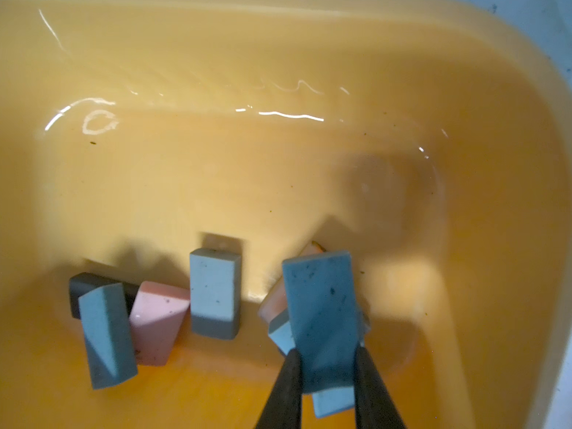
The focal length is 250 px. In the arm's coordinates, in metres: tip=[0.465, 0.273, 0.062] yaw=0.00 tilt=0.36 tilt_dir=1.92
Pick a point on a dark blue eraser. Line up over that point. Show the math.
Dark blue eraser: at (319, 305)
Spot straight below the gripper: (322, 357)
Error right in the picture ≈ 0.000 m
Error up in the picture ≈ 0.023 m
Picture right, in the arm's axes = (cos(yaw), sin(yaw)) = (cos(0.00), sin(0.00)) = (1.000, 0.000)
Picture up, in the arm's axes = (-sin(yaw), cos(yaw)) = (0.000, 1.000)
Move = error right × picture right + error up × picture up = 0.000 × (1.000, 0.000) + 0.023 × (0.000, 1.000) = (0.000, 0.023) m
New position = tip + move = (0.465, 0.273) + (0.000, 0.023) = (0.465, 0.296) m
Distance to move = √(0.000² + 0.023²) = 0.023 m
Lined up before moving (within 0.02 m)? 0.023 ≥ 0.02, so no
